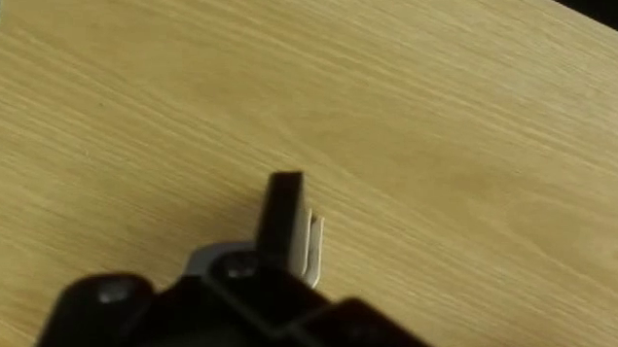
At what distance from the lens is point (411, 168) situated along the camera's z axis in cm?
48.9

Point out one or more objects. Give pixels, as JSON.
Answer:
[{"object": "white book", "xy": [314, 249]}]

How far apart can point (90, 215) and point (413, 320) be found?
242 millimetres

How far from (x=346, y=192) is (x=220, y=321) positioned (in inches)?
15.22

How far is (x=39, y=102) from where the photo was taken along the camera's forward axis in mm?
491

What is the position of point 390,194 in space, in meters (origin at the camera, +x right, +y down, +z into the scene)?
(0.057, 0.015, 0.496)

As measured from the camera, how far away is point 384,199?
498 millimetres

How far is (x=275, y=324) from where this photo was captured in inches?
3.98

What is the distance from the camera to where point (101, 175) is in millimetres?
506

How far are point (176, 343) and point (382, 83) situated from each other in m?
0.372

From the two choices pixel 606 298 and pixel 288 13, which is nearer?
pixel 288 13

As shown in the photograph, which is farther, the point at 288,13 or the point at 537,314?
the point at 537,314

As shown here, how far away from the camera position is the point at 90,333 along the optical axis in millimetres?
103

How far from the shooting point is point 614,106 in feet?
1.530

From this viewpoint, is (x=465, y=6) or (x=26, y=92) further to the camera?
(x=26, y=92)

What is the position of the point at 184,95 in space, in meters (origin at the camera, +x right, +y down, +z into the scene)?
(-0.082, -0.052, 0.482)

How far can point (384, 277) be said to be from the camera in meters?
0.518

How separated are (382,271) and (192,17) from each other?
22.1 cm
